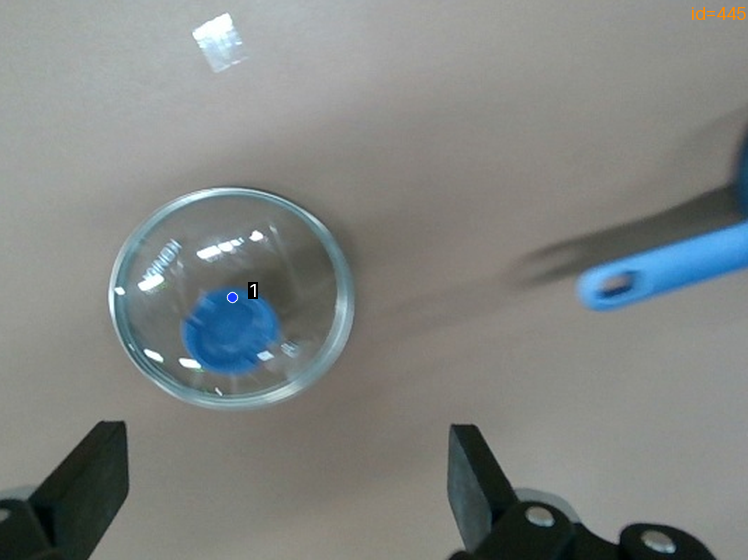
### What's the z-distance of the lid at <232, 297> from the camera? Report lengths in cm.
About 37.2 cm.

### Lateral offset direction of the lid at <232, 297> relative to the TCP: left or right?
My answer: left.

